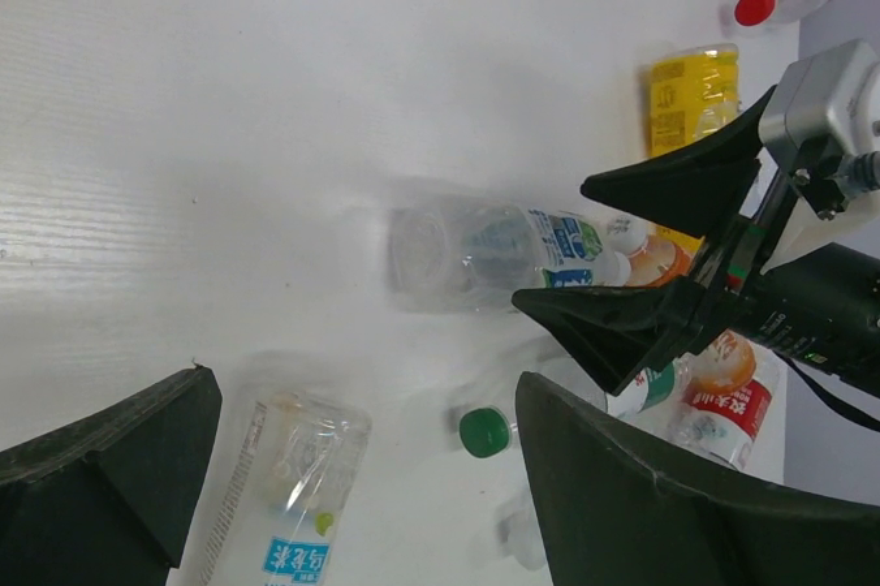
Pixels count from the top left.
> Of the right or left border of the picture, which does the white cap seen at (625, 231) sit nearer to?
right
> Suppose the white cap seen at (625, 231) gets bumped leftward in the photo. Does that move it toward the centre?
yes
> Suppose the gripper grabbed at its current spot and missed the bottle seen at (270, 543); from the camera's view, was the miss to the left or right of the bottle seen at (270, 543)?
right
